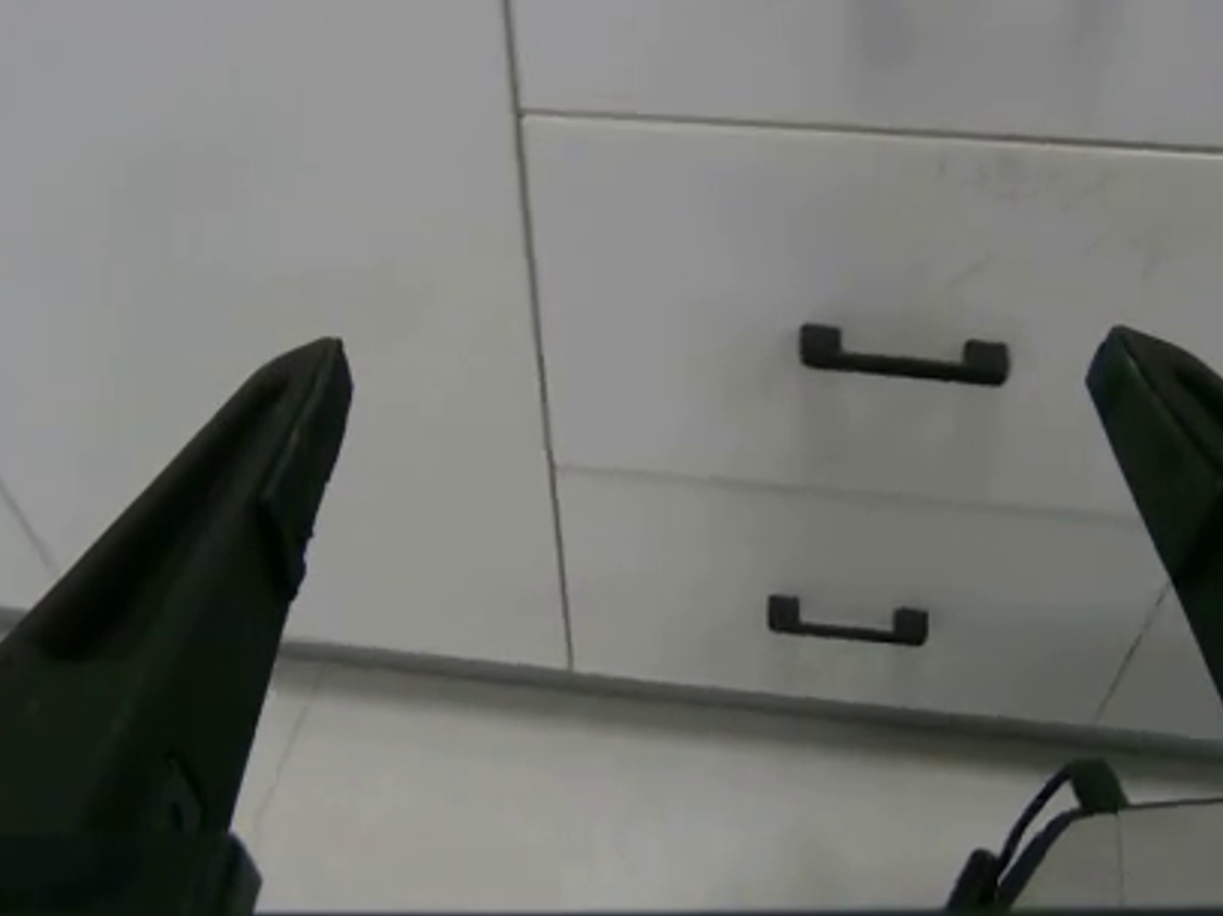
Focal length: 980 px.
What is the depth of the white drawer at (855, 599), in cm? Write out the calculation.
Physical span ≈ 35.5 cm
Edge pixels: (569, 572), (1137, 627)
Apparent span = sqrt((1137 - 569)^2 + (627 - 572)^2) = 571 px
Depth = focal length * physical span / apparent span = 980 * 35.5 / 571 = 60.9 cm
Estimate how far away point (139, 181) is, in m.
0.475
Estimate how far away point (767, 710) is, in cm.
77.4
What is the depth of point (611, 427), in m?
0.541
